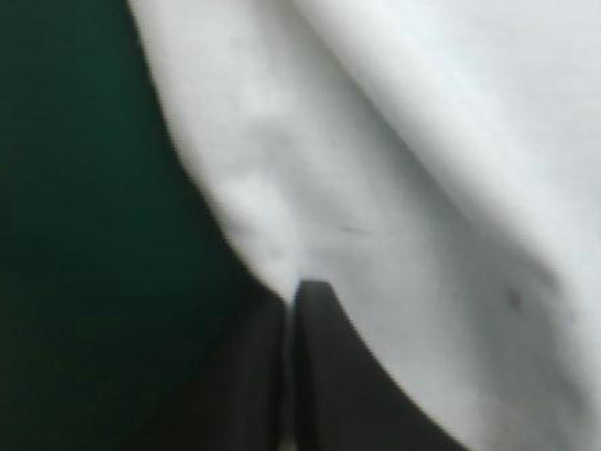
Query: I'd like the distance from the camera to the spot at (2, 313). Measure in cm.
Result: Roughly 11.4 centimetres
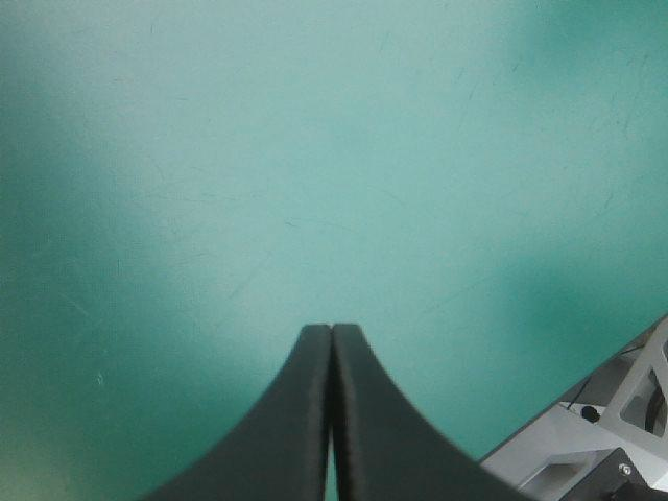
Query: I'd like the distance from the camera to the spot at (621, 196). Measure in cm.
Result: Roughly 40.7 centimetres
